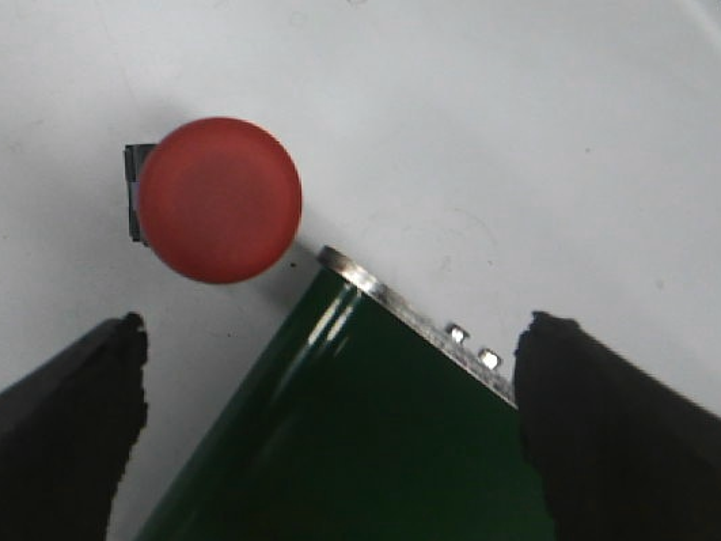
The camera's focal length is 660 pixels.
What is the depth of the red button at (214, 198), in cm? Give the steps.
Actual size ≈ 3.9 cm
Edges: (209, 117), (220, 284)
Size in pixels = √((220 − 209)² + (284 − 117)²) = 167 px
Distance from the camera = focal length × actual size ÷ size in pixels = 660 × 3.9 ÷ 167 = 15.4 cm
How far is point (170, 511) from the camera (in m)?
0.166
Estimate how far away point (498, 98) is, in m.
0.264
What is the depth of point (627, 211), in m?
0.289
